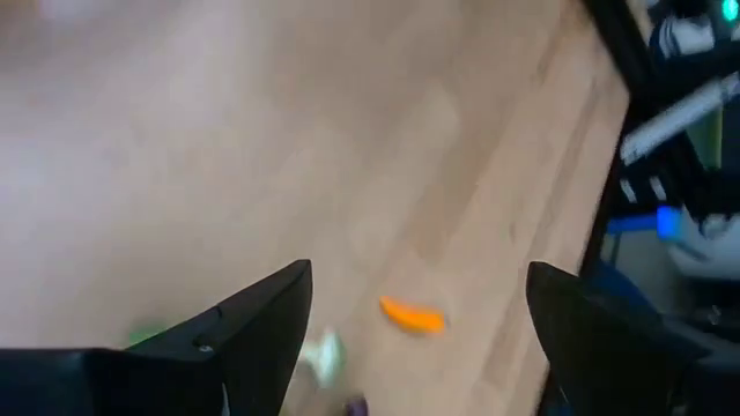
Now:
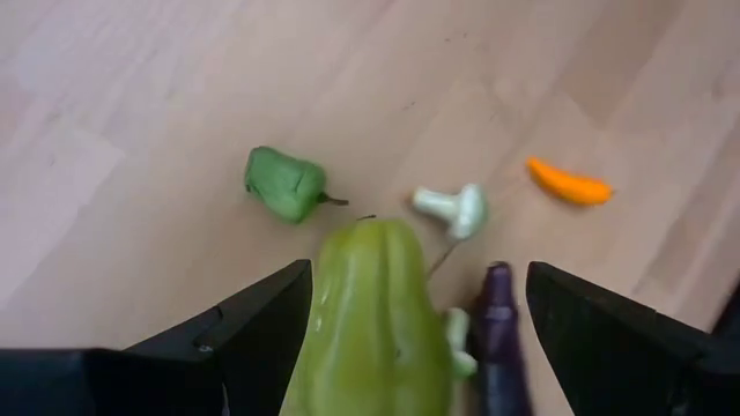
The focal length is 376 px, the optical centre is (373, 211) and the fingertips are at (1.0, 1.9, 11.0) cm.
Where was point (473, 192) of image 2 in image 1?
[332, 340]
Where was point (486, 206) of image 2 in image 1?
[343, 351]
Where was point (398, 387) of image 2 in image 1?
out of view
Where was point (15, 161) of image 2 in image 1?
out of view
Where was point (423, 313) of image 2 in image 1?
out of view
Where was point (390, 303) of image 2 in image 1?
out of view
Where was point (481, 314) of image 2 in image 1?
out of view
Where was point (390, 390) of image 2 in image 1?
out of view
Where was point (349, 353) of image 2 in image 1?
out of view
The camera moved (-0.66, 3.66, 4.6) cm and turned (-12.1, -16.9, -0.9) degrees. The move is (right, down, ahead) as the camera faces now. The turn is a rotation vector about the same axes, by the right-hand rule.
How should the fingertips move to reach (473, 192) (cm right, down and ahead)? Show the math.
In image 1: (332, 340)
Lens distortion: small
Without the rotation = (332, 340) rotated by (12.1, 16.9, 0.9) degrees = (442, 257)
Shift in y = 257 - 192 = 65 px
Pixels from centre = 257 - 211 = 46 px
Depth = (focal length * move down - pixels from centre * move ahead) / shift = (376 * 3.66 - 46 * 4.6) / 65 = (1376.16 - 211.6) / 65 = 1164.56 / 65 = 17.9 cm
Right of the camera = (x - centre x) * depth / focal length = (473 - 373) * 17.9 / 376 = 4.8 cm
Down from the camera = (y - centre y) * depth / focal length = (192 - 211) * 17.9 / 376 = -0.9 cm
Offset = (right, down, depth) - fingertips = (4.8, -0.9, 17.9) - (1.0, 1.9, 11.0) = (3.8, -2.8, 6.9) cm
Between the fingers? no
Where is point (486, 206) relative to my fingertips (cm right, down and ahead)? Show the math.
In image 1: (343, 351)
Lens distortion: small
Without the rotation = (343, 351) rotated by (12.1, 16.9, 0.9) degrees = (453, 268)
Shift in y = 268 - 206 = 62 px
Pixels from centre = 268 - 211 = 57 px
Depth = (focal length * move down - pixels from centre * move ahead) / shift = (376 * 3.66 - 57 * 4.6) / 62 = (1376.16 - 262.2) / 62 = 1113.96 / 62 = 18.0 cm
Right of the camera = (x - centre x) * depth / focal length = (486 - 373) * 18.0 / 376 = 5.4 cm
Down from the camera = (y - centre y) * depth / focal length = (206 - 211) * 18.0 / 376 = -0.2 cm
Offset = (right, down, depth) - fingertips = (5.4, -0.2, 18.0) - (1.0, 1.9, 11.0) = (4.4, -2.1, 7.0) cm
Between the fingers? no
